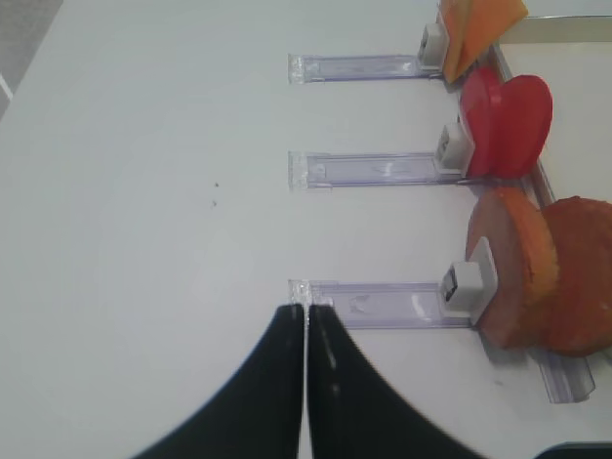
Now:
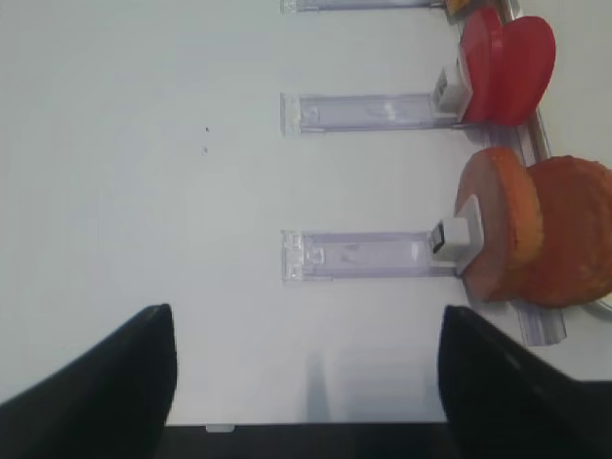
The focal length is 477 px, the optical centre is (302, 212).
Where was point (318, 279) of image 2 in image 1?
hidden
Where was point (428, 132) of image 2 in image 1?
[434, 187]
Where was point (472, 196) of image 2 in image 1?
[482, 238]
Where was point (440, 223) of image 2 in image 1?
[451, 268]
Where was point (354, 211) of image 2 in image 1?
[363, 262]
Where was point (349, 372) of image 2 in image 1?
hidden
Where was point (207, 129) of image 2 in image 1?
[216, 185]
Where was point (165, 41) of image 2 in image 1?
[180, 108]
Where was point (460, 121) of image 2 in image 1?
[464, 176]
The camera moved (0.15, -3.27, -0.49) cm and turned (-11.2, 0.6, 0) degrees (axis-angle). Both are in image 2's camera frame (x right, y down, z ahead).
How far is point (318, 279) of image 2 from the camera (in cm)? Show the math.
In image 1: hidden, so can't triangulate
Estimated depth: about 34.4 cm
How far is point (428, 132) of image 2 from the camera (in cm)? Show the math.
In image 1: (434, 187)
Lens distortion: small
Without the rotation = (434, 187) rotated by (11.2, -0.6, 0) degrees = (433, 92)
Shift in y = 92 - 132 = -40 px
Pixels from centre = 92 - 212 = -120 px
Depth = (focal length * move down - pixels from centre * move ahead) / shift = (477 * (-3.27) - (-120) * (-0.49)) / (-40) = (-1559.79 - 58.8) / (-40) = -1618.59 / (-40) = 40.5 cm
